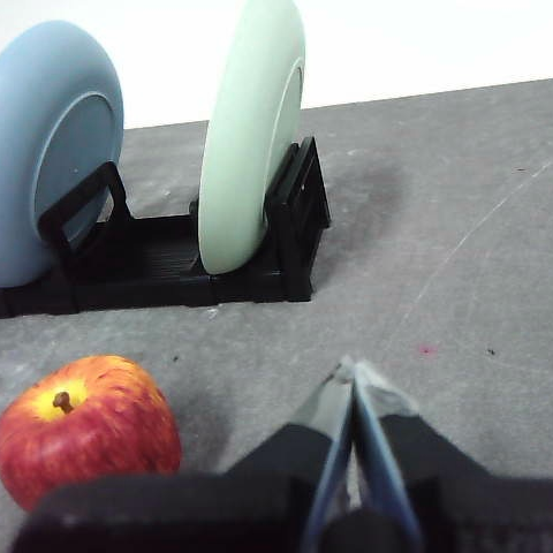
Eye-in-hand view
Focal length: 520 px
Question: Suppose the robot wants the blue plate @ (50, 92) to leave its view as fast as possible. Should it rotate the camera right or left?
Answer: Right

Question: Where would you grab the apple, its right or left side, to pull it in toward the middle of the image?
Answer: Right

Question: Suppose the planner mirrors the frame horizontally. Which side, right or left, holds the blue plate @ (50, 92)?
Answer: Right

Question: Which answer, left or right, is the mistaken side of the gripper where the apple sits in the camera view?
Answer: Right

